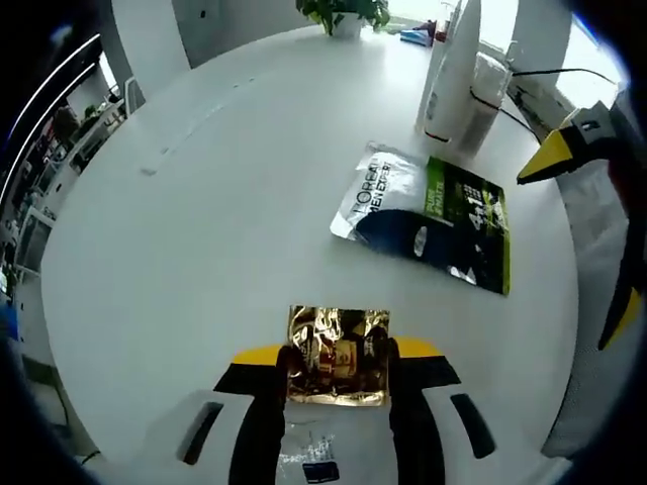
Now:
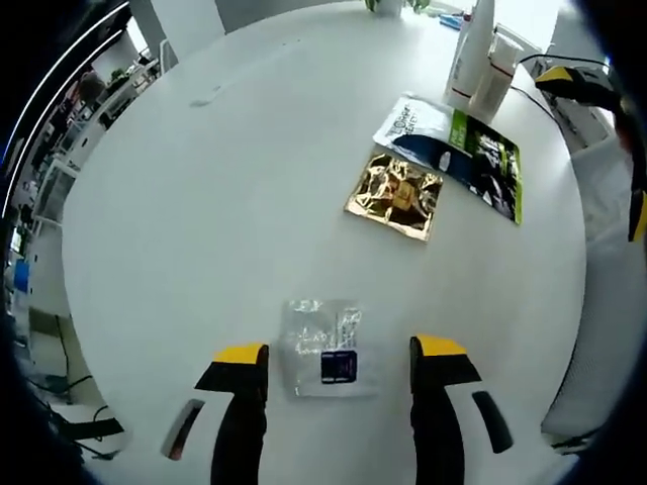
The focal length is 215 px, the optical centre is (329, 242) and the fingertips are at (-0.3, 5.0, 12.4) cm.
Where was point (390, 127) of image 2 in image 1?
[353, 205]
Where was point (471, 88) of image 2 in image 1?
[449, 130]
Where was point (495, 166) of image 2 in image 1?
[480, 227]
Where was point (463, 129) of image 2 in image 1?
[441, 186]
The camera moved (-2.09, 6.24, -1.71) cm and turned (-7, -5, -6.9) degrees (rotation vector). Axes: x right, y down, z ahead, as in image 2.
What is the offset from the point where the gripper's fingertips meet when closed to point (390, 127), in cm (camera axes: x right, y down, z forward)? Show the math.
Same point in image 1: (353, 205)
Lens distortion: too large to triangulate
Depth by eye ~ 17.8 cm
Right of the camera ~ 5.9 cm
Down from the camera ~ -10.9 cm
From the fingertips = (right, down, depth) - fingertips = (5.9, -10.9, 17.8) - (-0.3, 5.0, 12.4) = (6.2, -15.9, 5.4) cm
Would the fingertips close on that exact spot? no
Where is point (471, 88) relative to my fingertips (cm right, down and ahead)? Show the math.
Same point in image 1: (449, 130)
Lens distortion: too large to triangulate
Depth by eye ~ 14.5 cm
Right of the camera ~ 15.2 cm
Down from the camera ~ -16.5 cm
From the fingertips = (right, down, depth) - fingertips = (15.2, -16.5, 14.5) - (-0.3, 5.0, 12.4) = (15.5, -21.5, 2.1) cm
Would the fingertips close on that exact spot? no
